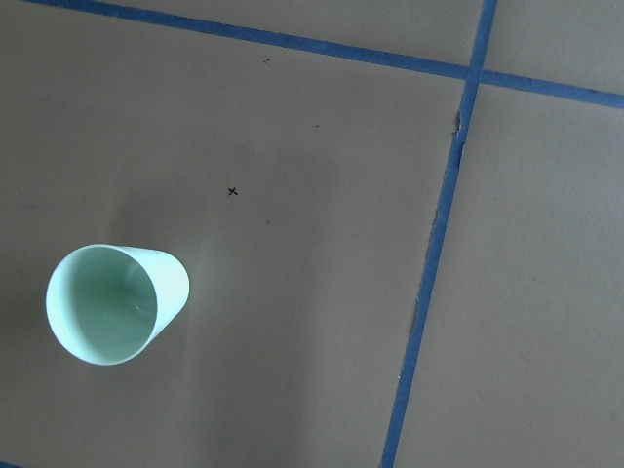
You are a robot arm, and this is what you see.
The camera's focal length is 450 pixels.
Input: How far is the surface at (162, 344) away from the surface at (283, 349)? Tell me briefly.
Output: About 10.0 centimeters, straight-line.
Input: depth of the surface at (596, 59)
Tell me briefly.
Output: Approximately 33.5 centimeters.
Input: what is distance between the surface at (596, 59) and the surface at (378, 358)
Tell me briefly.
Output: Best guess: 27.9 centimeters.
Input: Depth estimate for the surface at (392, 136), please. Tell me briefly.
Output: I'd estimate 34.9 centimeters.
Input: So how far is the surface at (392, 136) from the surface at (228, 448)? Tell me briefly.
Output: About 28.4 centimeters apart.
